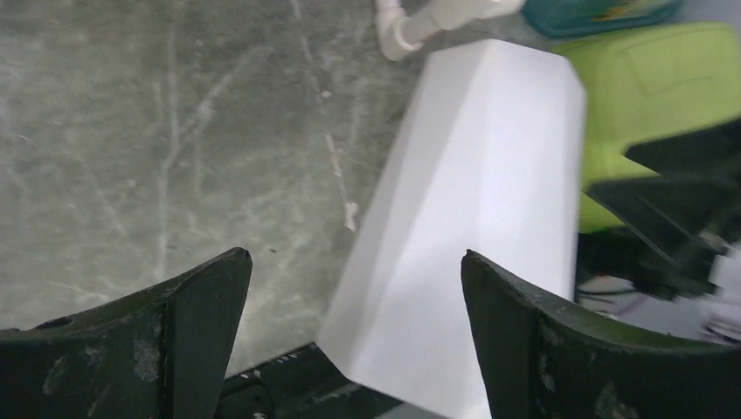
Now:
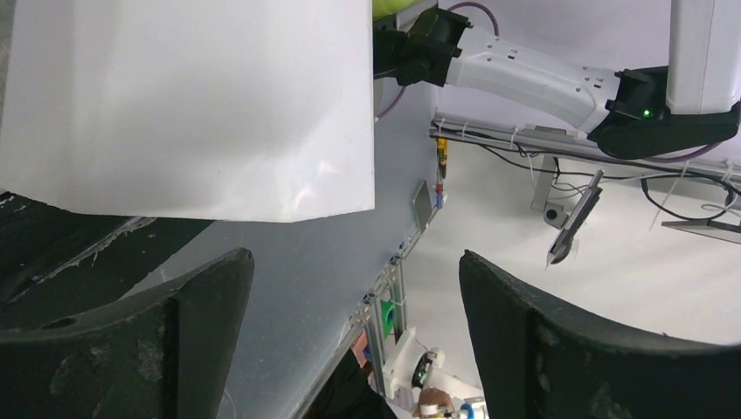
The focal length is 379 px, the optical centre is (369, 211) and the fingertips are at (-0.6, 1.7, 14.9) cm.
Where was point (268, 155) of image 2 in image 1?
[459, 368]
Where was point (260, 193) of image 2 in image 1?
[450, 395]
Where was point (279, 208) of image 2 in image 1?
[460, 410]
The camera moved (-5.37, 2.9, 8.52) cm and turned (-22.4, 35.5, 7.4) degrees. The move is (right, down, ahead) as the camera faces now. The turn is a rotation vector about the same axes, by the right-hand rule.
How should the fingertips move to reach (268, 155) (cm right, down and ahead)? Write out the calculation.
In image 1: (459, 368)
Lens distortion: small
With the camera's turn undone = (459, 368) rotated by (22.4, -35.5, -7.4) degrees = (224, 214)
Disparity in y = 214 - 155 = 59 px
Pixels from centre = 214 - 211 = 3 px
Depth = (focal length · move down - pixels from centre · move ahead) / disparity = (379 · 2.9 - 3 · 8.52) / 59 = (1099.1 - 25.56) / 59 = 1073.54 / 59 = 18.2 cm
Right of the camera = (x - centre x) · depth / focal length = (268 - 369) · 18.2 / 379 = -4.9 cm
Down from the camera = (y - centre y) · depth / focal length = (155 - 211) · 18.2 / 379 = -2.7 cm
Offset = (right, down, depth) - fingertips = (-4.9, -2.7, 18.2) - (-0.6, 1.7, 14.9) = (-4.3, -4.4, 3.3) cm
Between the fingers? no
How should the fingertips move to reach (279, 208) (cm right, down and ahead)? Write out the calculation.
In image 1: (460, 410)
Lens distortion: small
With the camera's turn undone = (460, 410) rotated by (22.4, -35.5, -7.4) degrees = (231, 249)
Disparity in x = 231 - 279 = -48 px
Pixels from centre = 231 - 369 = -138 px
Depth = (focal length · move right - pixels from centre · move ahead) / disparity = (379 · (-5.37) - (-138) · 8.52) / (-48) = (-2035.23 - (-1175.76)) / (-48) = -859.47 / (-48) = 17.9 cm
Right of the camera = (x - centre x) · depth / focal length = (279 - 369) · 17.9 / 379 = -4.3 cm
Down from the camera = (y - centre y) · depth / focal length = (208 - 211) · 17.9 / 379 = -0.1 cm
Offset = (right, down, depth) - fingertips = (-4.3, -0.1, 17.9) - (-0.6, 1.7, 14.9) = (-3.7, -1.8, 3.0) cm
Between the fingers? no
